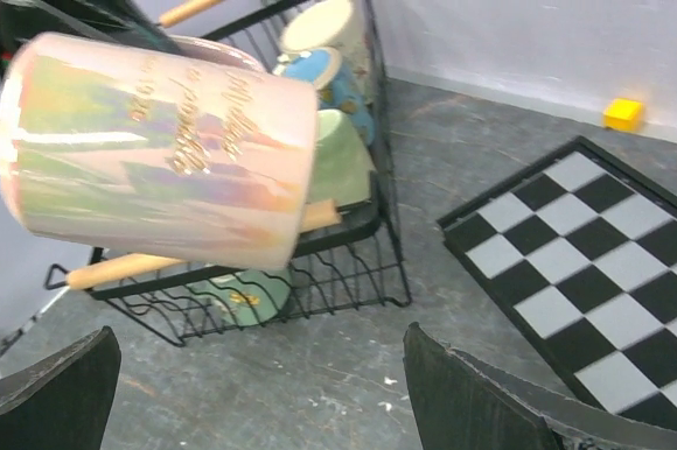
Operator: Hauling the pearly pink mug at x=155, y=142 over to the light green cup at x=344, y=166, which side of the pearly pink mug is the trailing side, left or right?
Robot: left
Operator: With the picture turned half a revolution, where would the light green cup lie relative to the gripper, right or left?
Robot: left
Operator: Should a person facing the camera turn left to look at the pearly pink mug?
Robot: no
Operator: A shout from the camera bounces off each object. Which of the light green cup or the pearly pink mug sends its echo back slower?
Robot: the light green cup
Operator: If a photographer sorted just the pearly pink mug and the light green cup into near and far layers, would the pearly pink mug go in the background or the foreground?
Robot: the foreground
